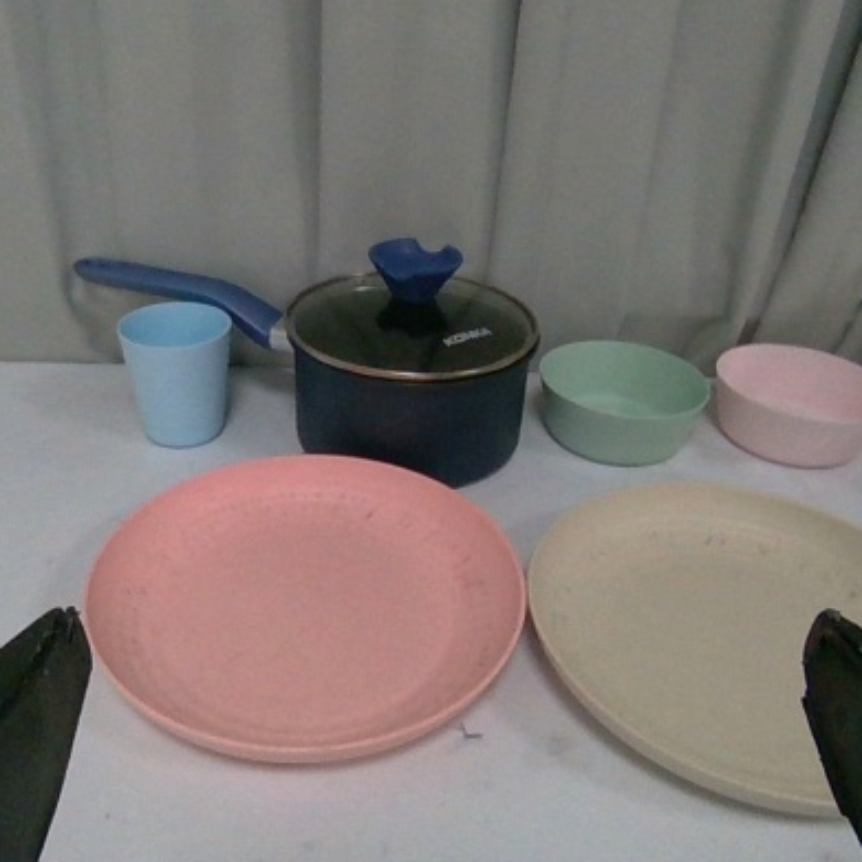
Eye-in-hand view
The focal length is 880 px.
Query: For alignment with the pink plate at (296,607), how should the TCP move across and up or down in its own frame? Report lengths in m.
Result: Shift 0.036 m left and 0.250 m down.
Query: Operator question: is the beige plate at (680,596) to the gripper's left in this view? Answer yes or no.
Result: no
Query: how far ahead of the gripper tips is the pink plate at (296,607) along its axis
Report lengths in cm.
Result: Approximately 28.7 cm.
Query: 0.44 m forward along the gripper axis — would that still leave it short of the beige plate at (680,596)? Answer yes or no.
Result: no
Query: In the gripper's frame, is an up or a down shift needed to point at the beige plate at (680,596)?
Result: Move down.
